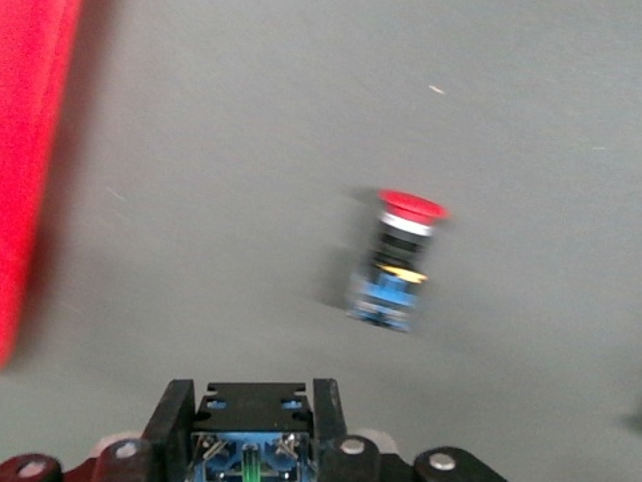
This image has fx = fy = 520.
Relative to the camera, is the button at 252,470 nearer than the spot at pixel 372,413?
Yes.
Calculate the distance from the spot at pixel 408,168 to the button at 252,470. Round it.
Roughly 22 cm.
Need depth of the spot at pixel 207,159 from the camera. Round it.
The camera is 32 cm from the spot at pixel 207,159.
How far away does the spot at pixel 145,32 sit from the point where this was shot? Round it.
I'd estimate 30 cm.
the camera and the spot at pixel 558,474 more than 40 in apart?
No.
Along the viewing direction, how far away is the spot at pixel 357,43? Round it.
It's roughly 30 cm from the lens.
